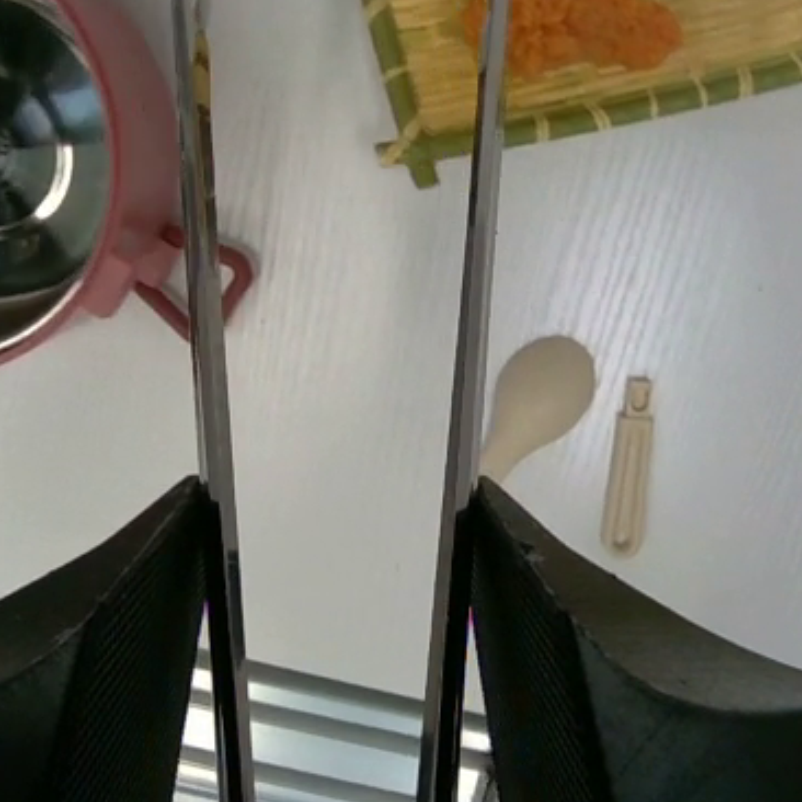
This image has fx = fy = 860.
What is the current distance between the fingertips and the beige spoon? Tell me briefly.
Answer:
My estimate: 19.4 centimetres.
